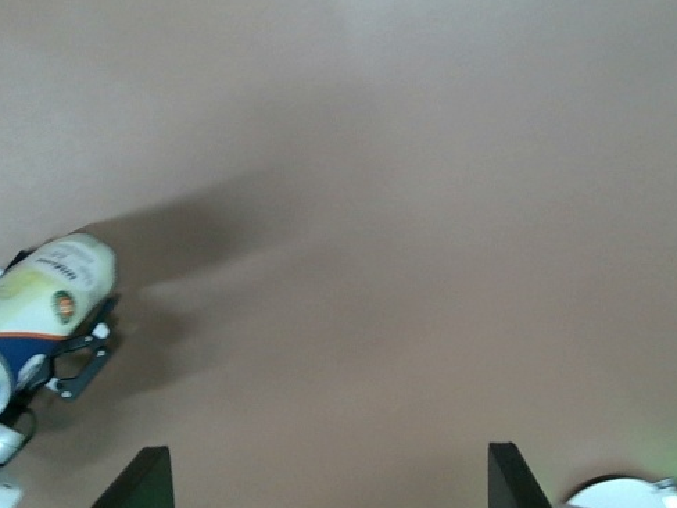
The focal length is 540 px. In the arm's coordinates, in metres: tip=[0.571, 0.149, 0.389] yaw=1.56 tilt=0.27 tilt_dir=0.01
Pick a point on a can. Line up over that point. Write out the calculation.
Can: pixel (38, 297)
Spot straight below the gripper: (349, 169)
Error right in the image: about -0.244 m
Error up in the image: about -0.068 m
Image right, in the arm's axes = (cos(yaw), sin(yaw)) = (cos(1.56), sin(1.56)) = (0.011, 1.000)
Image up, in the arm's axes = (-sin(yaw), cos(yaw)) = (-1.000, 0.011)
Move = error right * image right + error up * image up = -0.244 * (0.011, 1.000) + (-0.068) * (-1.000, 0.011) = (0.065, -0.245) m
Goal = tip + move = (0.571, 0.149) + (0.065, -0.245) = (0.636, -0.096) m
Distance to move = sqrt(0.065^2 + (-0.245)^2) = 0.253 m
Lined up already (within 0.02 m)? 0.253 >= 0.02, so no
